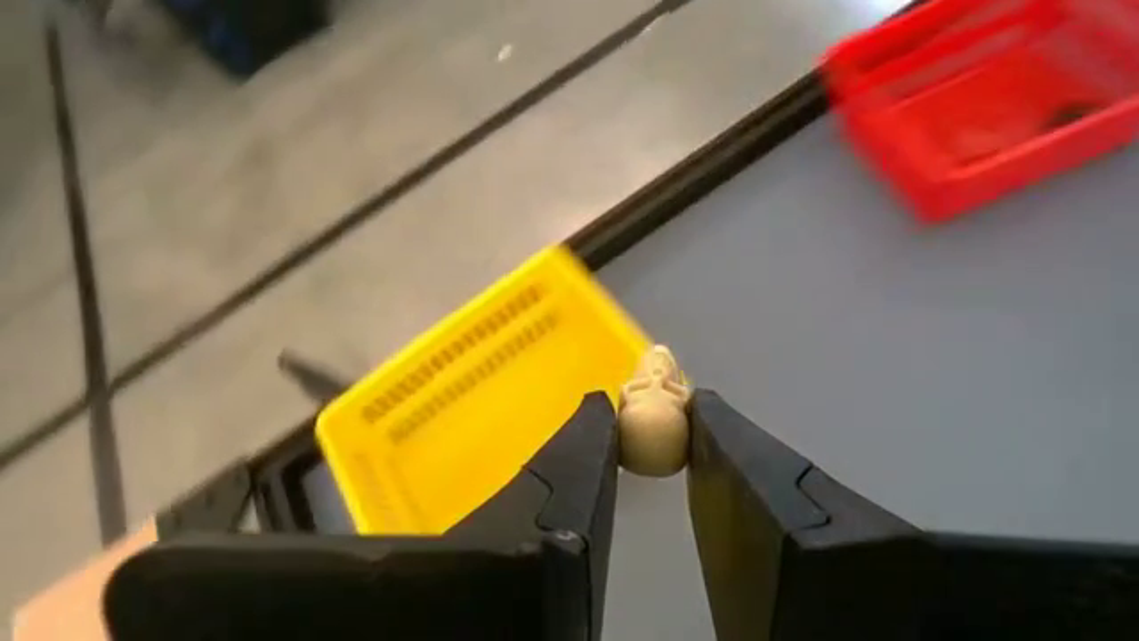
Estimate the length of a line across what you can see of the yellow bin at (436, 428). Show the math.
Physical span: about 15.8 cm
Opposite edges: (345, 499), (612, 297)
Span in the image = sqrt((612 - 345)^2 + (499 - 297)^2) = 335 px
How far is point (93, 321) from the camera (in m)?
1.756
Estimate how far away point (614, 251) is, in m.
0.363
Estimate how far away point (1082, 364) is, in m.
0.266
